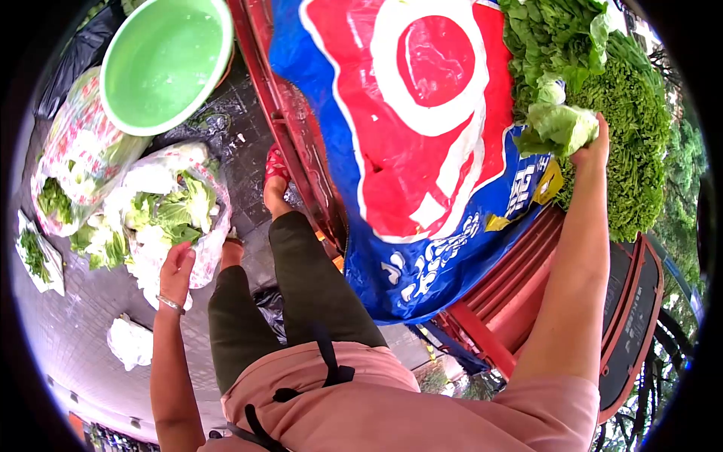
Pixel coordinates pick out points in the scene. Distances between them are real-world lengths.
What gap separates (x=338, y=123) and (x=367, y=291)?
443mm

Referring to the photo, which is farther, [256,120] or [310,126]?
[256,120]

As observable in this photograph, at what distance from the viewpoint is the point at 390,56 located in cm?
21.3

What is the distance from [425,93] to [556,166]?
64.0 centimetres

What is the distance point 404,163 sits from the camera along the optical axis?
0.956 ft

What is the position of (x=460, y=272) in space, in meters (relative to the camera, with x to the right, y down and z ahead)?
(0.267, 0.121, 0.585)

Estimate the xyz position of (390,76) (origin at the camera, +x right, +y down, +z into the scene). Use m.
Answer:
(0.032, -0.178, 0.227)

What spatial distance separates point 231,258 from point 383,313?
0.585 meters

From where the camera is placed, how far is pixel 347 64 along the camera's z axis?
222 mm

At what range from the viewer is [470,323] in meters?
0.513

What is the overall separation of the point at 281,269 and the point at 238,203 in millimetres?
456

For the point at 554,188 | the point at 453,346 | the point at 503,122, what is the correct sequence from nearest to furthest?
the point at 503,122 < the point at 453,346 < the point at 554,188

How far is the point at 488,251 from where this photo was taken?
0.614 m

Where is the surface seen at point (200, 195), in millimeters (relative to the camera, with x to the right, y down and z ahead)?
(-544, -109, 631)

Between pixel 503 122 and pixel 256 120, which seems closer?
pixel 503 122

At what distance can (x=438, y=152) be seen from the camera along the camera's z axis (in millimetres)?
331

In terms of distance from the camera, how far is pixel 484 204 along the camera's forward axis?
51.6 cm

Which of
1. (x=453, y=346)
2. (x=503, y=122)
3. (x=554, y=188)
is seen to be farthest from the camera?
(x=554, y=188)

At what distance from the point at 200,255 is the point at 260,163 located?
0.408 m

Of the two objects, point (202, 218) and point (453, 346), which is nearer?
point (453, 346)

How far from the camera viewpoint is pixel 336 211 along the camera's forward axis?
67.0cm

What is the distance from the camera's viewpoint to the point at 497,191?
0.516m

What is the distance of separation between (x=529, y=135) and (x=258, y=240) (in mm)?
983
